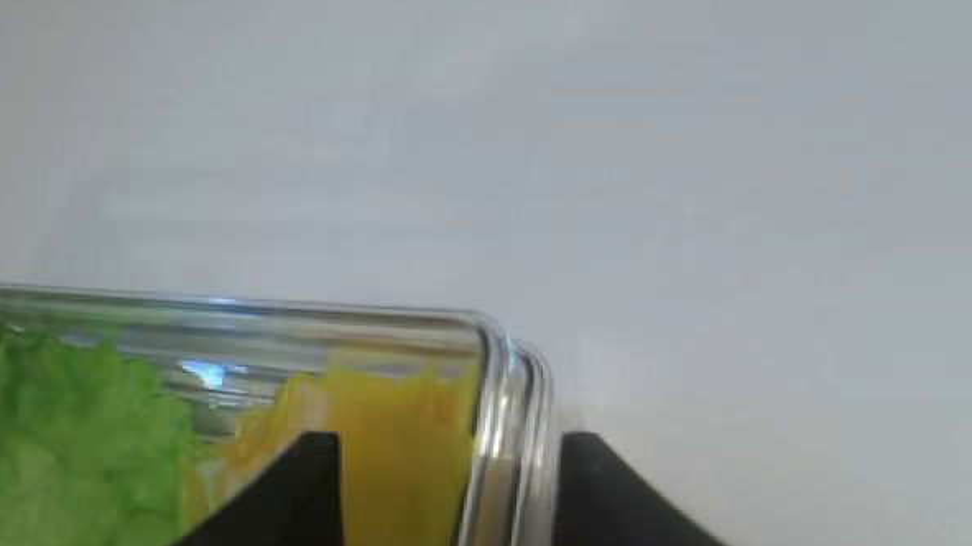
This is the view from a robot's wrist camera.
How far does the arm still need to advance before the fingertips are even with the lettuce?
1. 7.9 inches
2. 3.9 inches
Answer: 2
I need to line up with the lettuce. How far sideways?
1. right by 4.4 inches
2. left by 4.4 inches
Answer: 2
